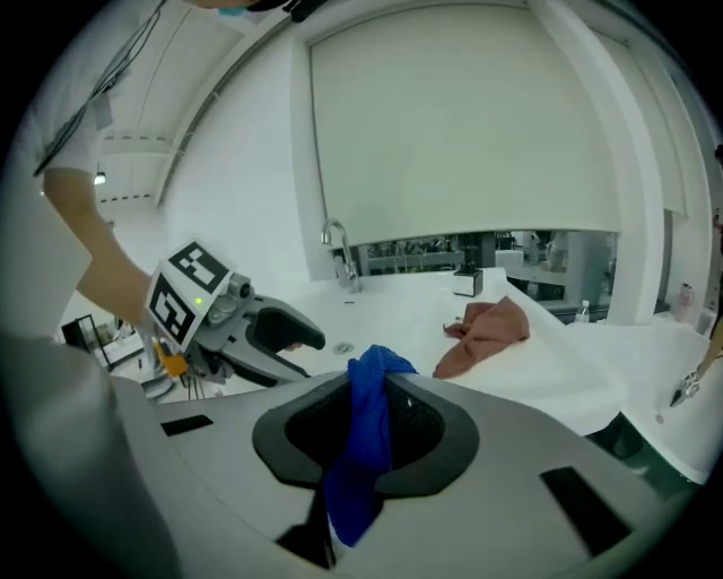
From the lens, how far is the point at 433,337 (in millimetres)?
300

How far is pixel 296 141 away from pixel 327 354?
94.4cm

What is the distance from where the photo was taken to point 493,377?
16.7cm

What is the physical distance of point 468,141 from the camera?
1.679 feet

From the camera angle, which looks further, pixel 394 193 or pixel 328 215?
pixel 328 215

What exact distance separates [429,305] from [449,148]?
661 mm

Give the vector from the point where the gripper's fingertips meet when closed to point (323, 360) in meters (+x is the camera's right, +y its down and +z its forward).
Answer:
(-0.072, 0.085, 0.197)

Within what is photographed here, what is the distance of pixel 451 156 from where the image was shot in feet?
1.83

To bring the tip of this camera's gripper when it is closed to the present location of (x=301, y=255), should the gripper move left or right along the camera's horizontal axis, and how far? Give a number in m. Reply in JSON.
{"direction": "left", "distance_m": 0.300}

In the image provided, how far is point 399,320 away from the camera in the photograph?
39.3cm

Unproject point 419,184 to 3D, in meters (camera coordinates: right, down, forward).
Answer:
(0.230, -0.435, 0.643)

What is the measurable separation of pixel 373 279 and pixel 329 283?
207 millimetres

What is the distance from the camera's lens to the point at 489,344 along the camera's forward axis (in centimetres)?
19.4

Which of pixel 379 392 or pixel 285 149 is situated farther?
pixel 285 149

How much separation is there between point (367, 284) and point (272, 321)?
0.46 m

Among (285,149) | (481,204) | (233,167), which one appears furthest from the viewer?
(233,167)

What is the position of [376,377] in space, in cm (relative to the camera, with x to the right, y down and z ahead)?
(0.7, 5.2, 9.2)

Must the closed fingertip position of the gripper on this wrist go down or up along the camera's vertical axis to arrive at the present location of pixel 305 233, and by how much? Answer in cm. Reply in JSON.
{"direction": "up", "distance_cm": 30.6}

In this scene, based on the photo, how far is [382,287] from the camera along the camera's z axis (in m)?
0.61

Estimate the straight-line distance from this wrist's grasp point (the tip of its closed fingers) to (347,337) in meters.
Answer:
0.27

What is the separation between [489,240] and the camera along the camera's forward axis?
0.64 metres

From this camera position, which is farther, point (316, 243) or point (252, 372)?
point (316, 243)

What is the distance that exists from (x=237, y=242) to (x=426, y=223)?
112.0cm

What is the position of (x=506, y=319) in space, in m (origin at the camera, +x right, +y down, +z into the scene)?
(0.212, 0.048, 0.211)

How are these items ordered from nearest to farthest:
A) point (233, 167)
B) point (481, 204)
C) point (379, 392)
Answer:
point (379, 392) → point (481, 204) → point (233, 167)

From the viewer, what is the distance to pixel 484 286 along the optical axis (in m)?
0.47

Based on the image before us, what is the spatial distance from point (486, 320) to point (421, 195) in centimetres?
61.8
